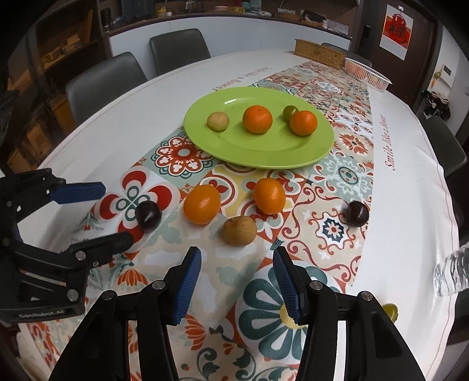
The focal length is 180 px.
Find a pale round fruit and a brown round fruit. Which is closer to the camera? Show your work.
Pale round fruit: at (217, 121), depth ≈ 22.0 cm
Brown round fruit: at (239, 230), depth ≈ 14.2 cm
Compare the depths: 14.2 < 22.0
Closer to the camera: brown round fruit
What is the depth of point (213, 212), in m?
0.155
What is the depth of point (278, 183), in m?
0.165
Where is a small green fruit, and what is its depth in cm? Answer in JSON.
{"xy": [290, 111], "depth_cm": 24.0}
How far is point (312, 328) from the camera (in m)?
0.051
